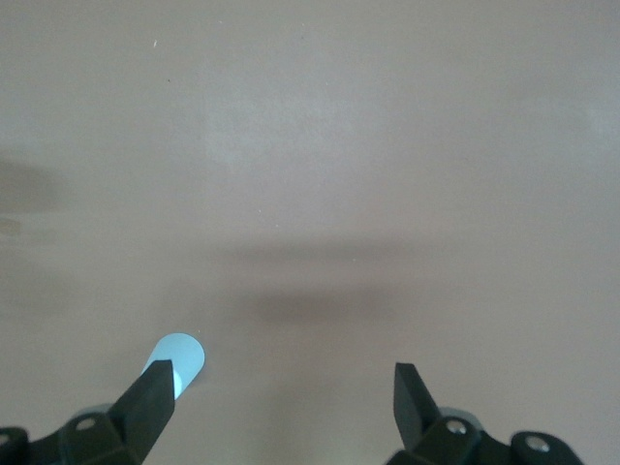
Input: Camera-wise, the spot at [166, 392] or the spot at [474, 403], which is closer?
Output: spot at [166, 392]
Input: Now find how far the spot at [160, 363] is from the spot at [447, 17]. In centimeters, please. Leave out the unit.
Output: 55.8
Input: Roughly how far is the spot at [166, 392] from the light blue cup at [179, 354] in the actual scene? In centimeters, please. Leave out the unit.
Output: 40.6
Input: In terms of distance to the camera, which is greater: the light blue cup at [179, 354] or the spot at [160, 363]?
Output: light blue cup at [179, 354]
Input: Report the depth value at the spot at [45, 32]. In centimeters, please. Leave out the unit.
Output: 48.9
